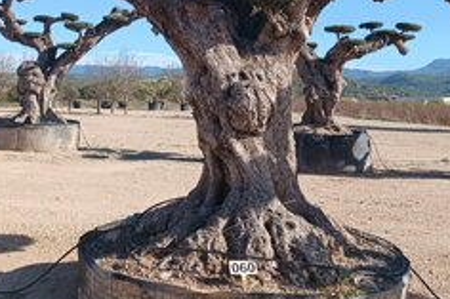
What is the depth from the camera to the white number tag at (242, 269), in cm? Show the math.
Opposite edges: (228, 267), (257, 268)
Real size across the line of sight ≈ 23.7 cm
Apparent size = sqrt((257 - 228)^2 + (268 - 267)^2) = 29 px
Focal length ≈ 700 px
Depth = focal length * real size / apparent size = 700 * 23.7 / 29 = 572.1 cm
